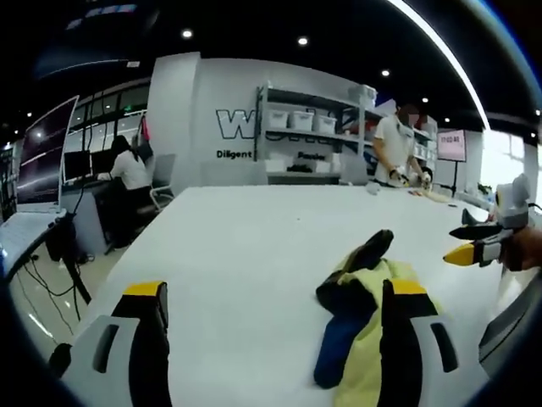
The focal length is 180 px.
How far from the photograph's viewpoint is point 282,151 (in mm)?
2793

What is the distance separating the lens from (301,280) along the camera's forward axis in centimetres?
29.1

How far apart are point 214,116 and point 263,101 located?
89.5 centimetres

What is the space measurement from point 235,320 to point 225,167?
105.3cm

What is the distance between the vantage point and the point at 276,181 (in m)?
2.670

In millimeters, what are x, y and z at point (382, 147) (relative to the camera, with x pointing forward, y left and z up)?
(1381, -981, 505)

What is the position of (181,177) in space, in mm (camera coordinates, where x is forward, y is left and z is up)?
(2265, 1307, 358)

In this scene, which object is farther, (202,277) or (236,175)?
(236,175)

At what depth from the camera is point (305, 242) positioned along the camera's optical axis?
0.430 metres

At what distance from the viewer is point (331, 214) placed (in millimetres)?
631

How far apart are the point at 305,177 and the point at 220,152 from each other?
53.34 inches

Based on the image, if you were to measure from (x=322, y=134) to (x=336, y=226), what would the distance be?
6.681 feet

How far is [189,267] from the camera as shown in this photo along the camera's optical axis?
300mm

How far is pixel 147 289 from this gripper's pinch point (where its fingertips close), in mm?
86

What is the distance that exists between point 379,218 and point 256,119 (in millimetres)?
2480

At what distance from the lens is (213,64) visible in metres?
2.132

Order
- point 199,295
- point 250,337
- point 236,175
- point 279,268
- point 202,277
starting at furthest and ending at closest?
1. point 236,175
2. point 279,268
3. point 202,277
4. point 199,295
5. point 250,337

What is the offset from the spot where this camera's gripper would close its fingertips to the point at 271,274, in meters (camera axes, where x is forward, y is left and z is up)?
(0.182, 0.004, -0.077)

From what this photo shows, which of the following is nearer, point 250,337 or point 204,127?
point 250,337

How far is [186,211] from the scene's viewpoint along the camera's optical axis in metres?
0.597

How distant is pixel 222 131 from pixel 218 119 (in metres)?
0.198

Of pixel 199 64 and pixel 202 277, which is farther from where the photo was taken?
pixel 199 64

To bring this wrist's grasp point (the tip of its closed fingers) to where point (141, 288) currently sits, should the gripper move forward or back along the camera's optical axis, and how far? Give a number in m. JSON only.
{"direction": "back", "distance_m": 0.051}

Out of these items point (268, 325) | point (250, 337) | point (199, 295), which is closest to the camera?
point (250, 337)

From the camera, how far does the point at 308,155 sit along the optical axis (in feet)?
9.653

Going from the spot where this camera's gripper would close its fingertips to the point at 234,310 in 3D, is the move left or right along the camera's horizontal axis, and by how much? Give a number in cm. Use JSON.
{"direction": "left", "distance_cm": 5.5}

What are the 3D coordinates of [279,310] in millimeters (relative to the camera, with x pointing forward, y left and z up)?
(222, -6, -152)
